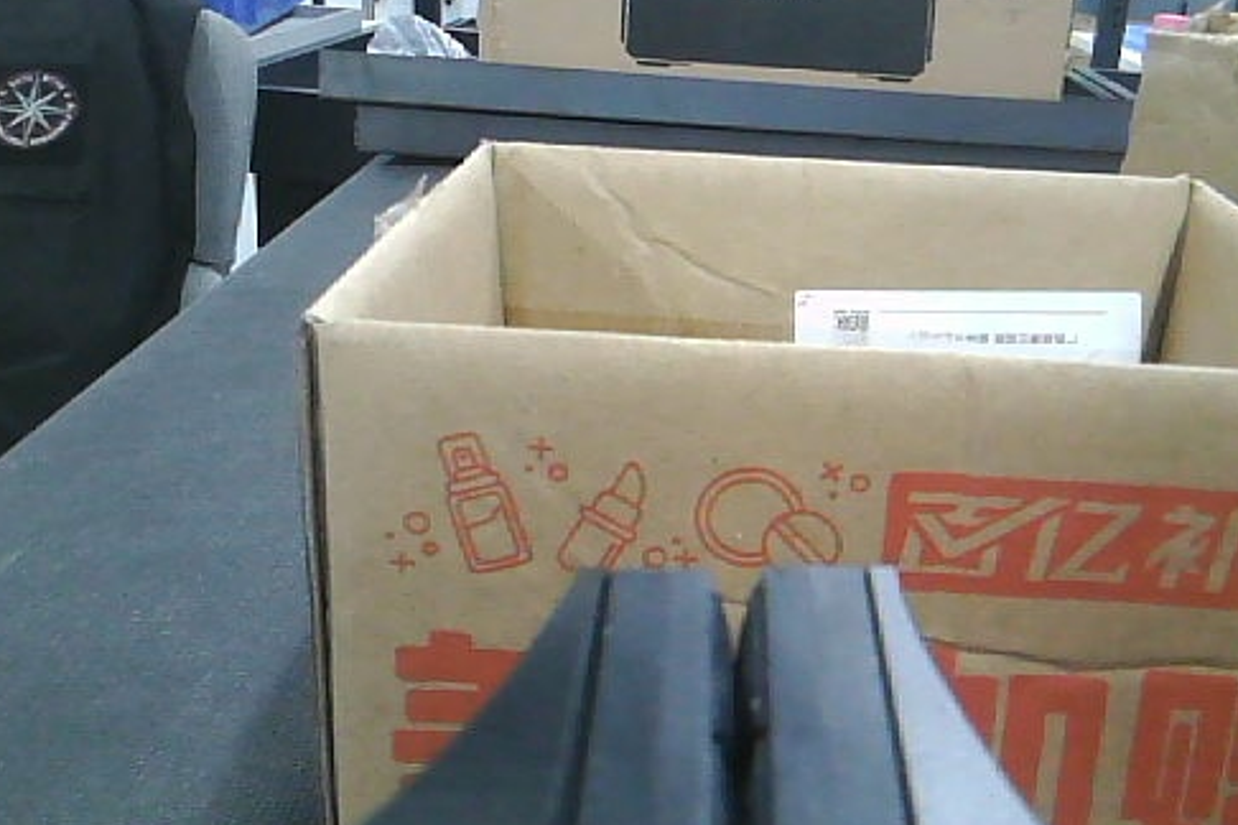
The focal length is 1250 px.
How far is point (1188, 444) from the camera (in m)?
0.223
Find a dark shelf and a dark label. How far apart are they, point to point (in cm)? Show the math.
Dark shelf: at (717, 110), depth ~ 95.5 cm
Dark label: at (780, 21), depth ~ 98.2 cm
Offset in the image plane ~ 8.9 cm
Depth offset = 98.2 - 95.5 = 2.7 cm
Distance = sqrt(offset in the image plane**2 + depth offset**2) = sqrt(8.9**2 + 2.7**2) = 9.3 cm
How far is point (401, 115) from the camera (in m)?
0.955
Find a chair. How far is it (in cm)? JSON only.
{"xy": [54, 169], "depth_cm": 109.9}
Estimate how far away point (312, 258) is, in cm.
76.0
